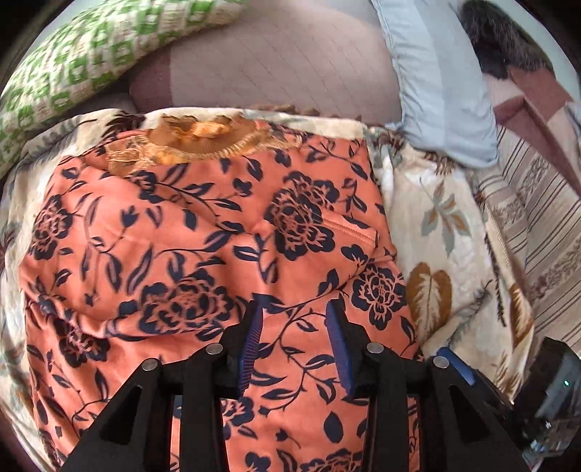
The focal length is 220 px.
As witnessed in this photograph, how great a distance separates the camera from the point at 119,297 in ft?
0.42

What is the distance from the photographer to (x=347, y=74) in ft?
0.94

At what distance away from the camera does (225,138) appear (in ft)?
0.84

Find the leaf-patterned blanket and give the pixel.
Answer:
(439, 232)

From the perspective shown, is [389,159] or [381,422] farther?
[389,159]

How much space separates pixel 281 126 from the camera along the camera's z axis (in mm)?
294

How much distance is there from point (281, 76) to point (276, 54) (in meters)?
0.04

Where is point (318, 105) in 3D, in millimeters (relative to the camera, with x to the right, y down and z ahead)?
(45, -244, 330)

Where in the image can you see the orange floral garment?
[189,232]

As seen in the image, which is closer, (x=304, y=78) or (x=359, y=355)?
(x=359, y=355)

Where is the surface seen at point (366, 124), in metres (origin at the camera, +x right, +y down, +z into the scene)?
(0.141, -0.236, 0.370)

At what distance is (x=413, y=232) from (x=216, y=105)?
0.37 m

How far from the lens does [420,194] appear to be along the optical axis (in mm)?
320

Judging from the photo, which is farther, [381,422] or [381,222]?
[381,222]

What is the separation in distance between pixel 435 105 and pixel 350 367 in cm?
40.2

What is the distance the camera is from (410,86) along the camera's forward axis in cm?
28.1

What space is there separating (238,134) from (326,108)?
177 mm

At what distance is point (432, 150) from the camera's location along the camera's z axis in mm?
324

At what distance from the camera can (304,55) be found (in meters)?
0.26
